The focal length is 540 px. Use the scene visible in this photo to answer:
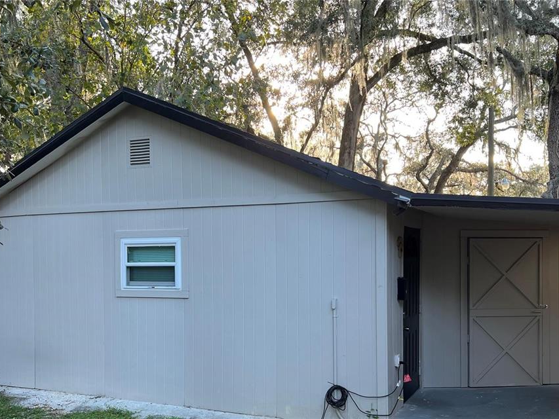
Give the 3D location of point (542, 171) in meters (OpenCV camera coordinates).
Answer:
(8.51, -1.22, 17.34)

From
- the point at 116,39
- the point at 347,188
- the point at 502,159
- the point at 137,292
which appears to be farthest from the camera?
the point at 502,159

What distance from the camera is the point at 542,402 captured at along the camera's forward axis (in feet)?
18.6

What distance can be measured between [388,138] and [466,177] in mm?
2952

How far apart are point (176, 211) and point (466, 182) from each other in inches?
577

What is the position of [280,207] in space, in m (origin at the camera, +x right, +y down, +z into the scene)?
(0.01, -0.02, 5.39)

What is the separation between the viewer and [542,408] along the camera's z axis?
17.9 ft

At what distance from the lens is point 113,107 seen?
6.02 meters

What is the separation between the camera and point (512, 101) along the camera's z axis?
33.6ft

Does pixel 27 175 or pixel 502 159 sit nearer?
pixel 27 175

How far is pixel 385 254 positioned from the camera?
16.0 feet

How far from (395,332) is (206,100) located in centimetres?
790

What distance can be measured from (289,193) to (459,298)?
8.60 ft

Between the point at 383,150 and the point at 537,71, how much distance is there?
9.37 m

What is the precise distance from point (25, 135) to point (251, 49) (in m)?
8.05

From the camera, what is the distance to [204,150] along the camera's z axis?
5754 mm

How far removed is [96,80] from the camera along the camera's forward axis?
1274 centimetres

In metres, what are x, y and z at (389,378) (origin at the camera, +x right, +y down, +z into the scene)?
(1.01, 1.55, 4.94)

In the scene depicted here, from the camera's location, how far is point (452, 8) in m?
10.3

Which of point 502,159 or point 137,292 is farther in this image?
point 502,159

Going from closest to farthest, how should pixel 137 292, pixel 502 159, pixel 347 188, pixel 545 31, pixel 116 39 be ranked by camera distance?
1. pixel 347 188
2. pixel 137 292
3. pixel 545 31
4. pixel 116 39
5. pixel 502 159

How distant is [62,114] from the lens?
11716 millimetres

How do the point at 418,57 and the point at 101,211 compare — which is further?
the point at 418,57
